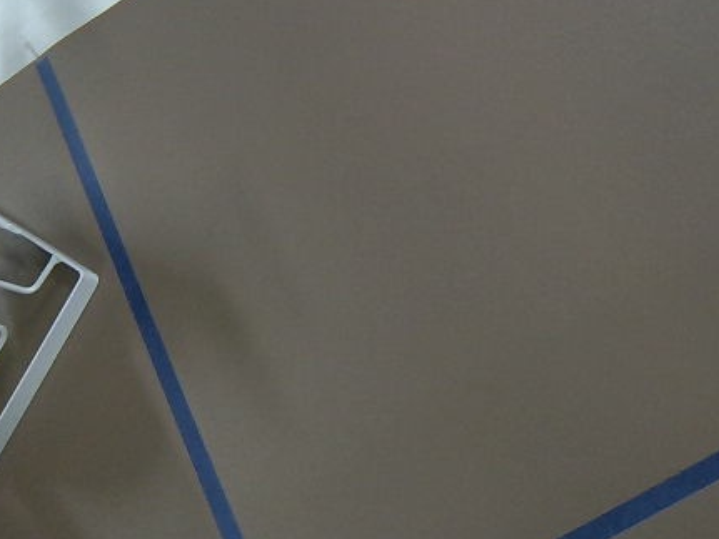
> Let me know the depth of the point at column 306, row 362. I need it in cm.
38.7cm
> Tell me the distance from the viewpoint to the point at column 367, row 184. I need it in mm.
400mm
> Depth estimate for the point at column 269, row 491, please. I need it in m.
0.376m
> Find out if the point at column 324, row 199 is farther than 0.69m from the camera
No
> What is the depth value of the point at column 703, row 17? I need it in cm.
36.2cm
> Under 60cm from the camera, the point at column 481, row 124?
Yes
